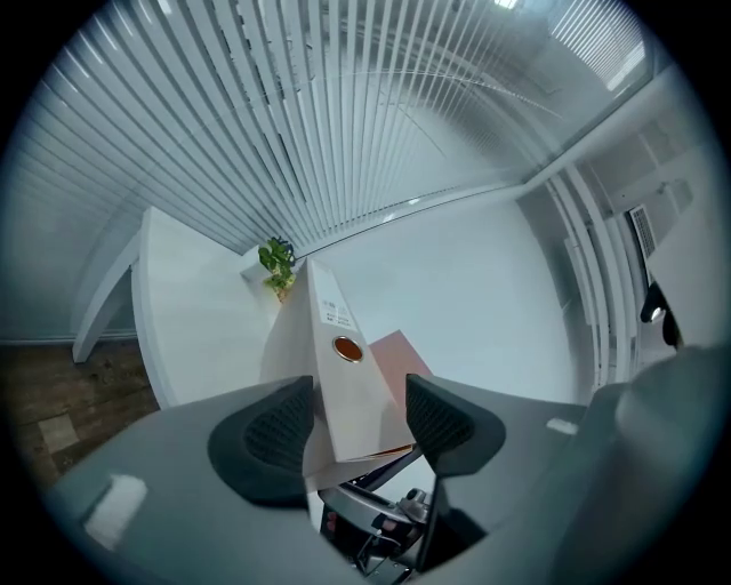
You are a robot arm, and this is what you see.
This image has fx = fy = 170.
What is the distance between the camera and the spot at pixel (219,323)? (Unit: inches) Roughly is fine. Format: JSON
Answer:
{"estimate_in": 10}
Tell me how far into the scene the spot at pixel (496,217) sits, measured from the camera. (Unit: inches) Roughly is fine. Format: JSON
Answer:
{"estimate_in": 43}
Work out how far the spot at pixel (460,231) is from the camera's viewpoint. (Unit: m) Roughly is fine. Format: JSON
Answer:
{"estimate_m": 1.04}
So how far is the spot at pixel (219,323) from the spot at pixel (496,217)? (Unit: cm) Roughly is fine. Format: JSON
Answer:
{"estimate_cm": 165}
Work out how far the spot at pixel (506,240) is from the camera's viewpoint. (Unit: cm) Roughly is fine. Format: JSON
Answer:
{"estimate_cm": 108}
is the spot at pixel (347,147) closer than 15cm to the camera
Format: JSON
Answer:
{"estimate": false}
